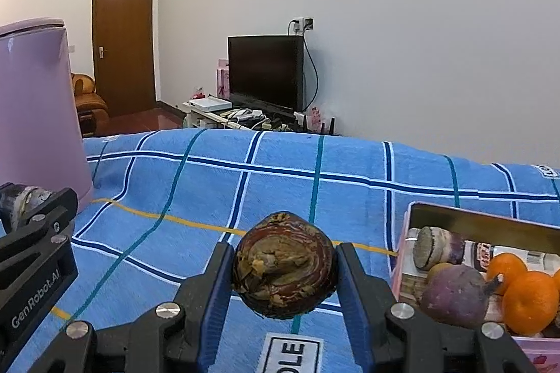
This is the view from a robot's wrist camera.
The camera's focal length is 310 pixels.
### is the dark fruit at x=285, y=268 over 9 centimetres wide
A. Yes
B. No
B

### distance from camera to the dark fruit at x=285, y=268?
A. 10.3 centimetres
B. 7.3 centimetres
A

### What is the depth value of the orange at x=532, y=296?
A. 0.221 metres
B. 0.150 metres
B

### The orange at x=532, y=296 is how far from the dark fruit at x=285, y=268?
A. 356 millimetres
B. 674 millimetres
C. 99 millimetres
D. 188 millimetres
D

